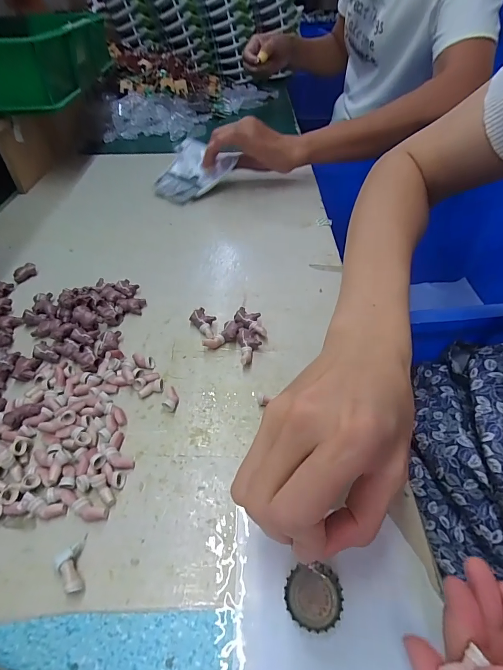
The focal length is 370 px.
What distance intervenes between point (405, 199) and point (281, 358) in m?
0.160

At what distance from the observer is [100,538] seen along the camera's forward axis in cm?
20.6

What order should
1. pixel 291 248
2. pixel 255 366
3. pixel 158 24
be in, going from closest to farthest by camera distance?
pixel 255 366 < pixel 291 248 < pixel 158 24

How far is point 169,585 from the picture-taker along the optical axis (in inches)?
7.50

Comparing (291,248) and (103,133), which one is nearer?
(291,248)

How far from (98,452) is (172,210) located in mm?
348

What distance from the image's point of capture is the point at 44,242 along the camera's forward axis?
1.400 ft

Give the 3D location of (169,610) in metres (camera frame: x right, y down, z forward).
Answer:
(-0.041, 0.140, 0.182)

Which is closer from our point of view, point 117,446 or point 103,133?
point 117,446

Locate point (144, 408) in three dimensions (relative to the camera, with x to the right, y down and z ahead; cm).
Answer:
(-7.9, 5.5, 27.0)

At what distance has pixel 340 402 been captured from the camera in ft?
0.538

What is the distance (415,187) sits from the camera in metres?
0.297

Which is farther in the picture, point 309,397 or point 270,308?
point 270,308

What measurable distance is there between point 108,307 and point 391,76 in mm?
663

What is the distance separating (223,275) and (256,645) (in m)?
0.300

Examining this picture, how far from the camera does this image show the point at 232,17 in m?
0.828

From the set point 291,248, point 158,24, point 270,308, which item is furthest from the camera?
point 158,24

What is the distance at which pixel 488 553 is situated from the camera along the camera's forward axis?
33.4cm

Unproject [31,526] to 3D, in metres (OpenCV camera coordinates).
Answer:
(-0.130, 0.113, 0.211)

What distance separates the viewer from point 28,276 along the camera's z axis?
380 mm

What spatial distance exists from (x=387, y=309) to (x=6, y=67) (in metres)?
0.542

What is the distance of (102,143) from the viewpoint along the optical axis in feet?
2.202

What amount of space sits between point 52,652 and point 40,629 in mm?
13
